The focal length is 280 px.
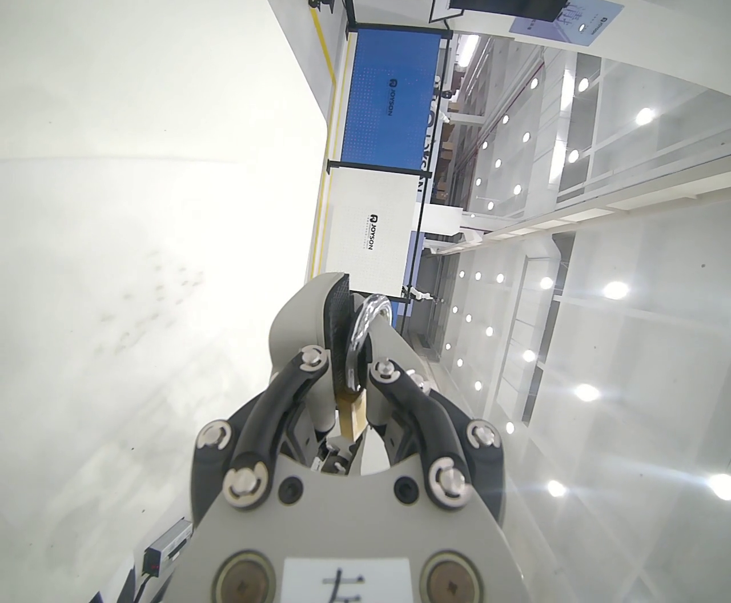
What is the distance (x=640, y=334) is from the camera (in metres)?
4.385

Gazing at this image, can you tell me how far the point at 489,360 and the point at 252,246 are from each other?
815.7 centimetres

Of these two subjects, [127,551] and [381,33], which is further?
[381,33]

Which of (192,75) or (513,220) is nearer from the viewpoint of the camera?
(192,75)

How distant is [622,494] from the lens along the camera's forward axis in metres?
4.107

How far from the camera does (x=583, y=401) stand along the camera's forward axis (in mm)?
5022

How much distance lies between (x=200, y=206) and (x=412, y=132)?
3.570 m

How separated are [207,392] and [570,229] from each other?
26.137 ft

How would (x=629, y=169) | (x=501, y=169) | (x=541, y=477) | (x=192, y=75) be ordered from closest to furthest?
(x=192, y=75)
(x=629, y=169)
(x=541, y=477)
(x=501, y=169)

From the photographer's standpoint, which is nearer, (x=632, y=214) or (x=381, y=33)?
(x=381, y=33)

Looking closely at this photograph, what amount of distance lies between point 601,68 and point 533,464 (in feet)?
25.048

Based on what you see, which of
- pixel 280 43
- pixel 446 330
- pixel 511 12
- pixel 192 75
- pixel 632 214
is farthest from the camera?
pixel 446 330

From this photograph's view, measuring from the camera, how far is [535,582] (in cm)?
476.8

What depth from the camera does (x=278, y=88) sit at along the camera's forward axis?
1.161 feet

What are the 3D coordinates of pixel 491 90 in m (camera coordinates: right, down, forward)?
(3.406, -5.248, 6.452)

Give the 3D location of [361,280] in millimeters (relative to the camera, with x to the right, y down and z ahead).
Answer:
(91, -272, 3493)

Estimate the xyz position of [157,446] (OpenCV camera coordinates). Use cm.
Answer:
(-20.3, 14.9, 26.9)

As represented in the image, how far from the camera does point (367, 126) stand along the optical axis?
10.624ft

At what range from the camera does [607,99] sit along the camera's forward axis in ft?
13.670

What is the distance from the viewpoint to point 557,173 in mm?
5518

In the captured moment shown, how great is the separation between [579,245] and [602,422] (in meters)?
3.619

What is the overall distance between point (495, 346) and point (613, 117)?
5.336 m

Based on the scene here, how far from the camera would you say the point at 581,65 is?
4.538 m
